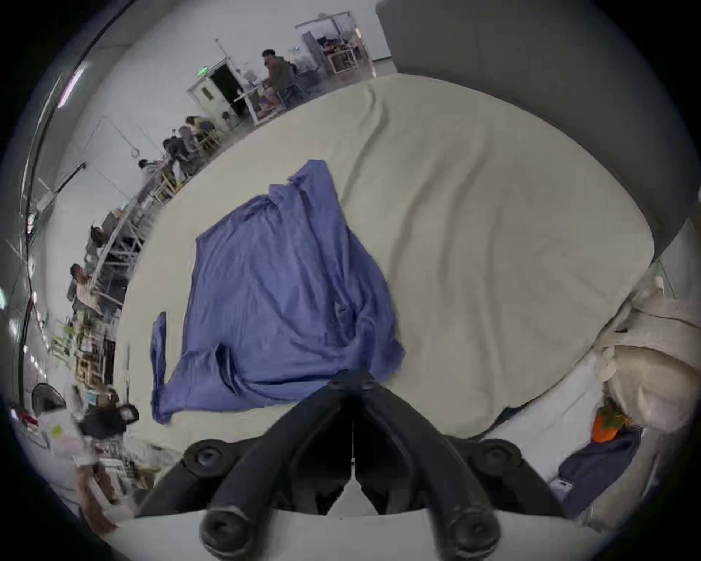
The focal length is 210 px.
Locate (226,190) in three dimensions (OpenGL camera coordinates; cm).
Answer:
(-42.3, 30.9, -58.4)

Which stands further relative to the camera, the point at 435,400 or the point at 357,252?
the point at 357,252

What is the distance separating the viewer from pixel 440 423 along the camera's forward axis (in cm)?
16.7

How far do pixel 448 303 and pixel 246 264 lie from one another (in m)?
0.33

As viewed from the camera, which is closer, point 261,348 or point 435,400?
point 435,400

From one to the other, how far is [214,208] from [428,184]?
2.029 feet

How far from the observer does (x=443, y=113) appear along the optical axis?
0.40m

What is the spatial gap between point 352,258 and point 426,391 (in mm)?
181

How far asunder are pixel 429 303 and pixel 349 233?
14.8cm

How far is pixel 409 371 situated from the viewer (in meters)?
0.20

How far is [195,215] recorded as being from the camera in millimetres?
606

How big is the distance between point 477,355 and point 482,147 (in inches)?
15.04

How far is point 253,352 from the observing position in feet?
0.85

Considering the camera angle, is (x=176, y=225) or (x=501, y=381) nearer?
(x=501, y=381)

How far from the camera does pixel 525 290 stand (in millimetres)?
191

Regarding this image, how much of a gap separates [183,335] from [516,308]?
1.904 ft

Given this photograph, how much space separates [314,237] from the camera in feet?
0.98

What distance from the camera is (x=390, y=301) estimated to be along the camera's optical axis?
9.27 inches

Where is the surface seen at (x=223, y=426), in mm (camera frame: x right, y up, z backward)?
(-199, -228, -233)

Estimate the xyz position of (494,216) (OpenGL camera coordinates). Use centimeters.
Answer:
(20.3, 9.1, -23.8)

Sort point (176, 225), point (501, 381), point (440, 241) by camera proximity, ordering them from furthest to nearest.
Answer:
point (176, 225) → point (440, 241) → point (501, 381)

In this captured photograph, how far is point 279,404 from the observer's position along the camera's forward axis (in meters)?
0.22

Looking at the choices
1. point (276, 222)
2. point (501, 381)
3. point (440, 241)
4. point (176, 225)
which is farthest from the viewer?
point (176, 225)
